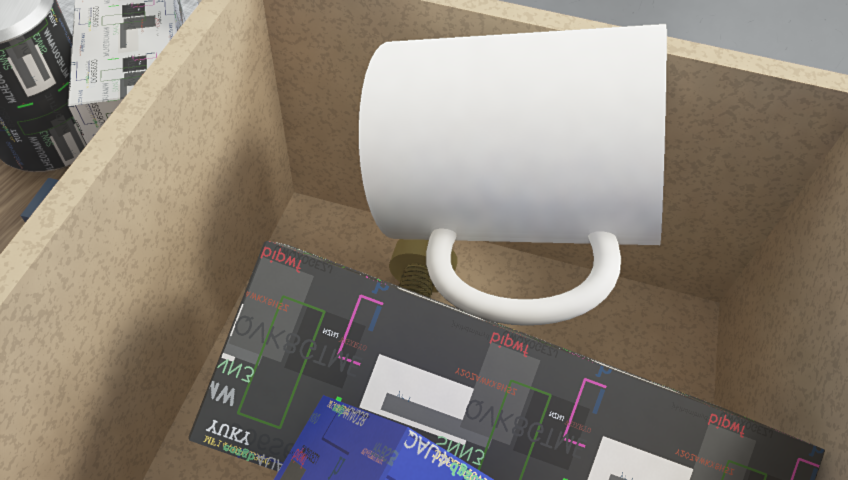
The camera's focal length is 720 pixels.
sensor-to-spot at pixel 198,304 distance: 37 cm.
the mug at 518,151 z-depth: 26 cm.
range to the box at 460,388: 25 cm.
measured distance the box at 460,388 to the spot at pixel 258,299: 8 cm.
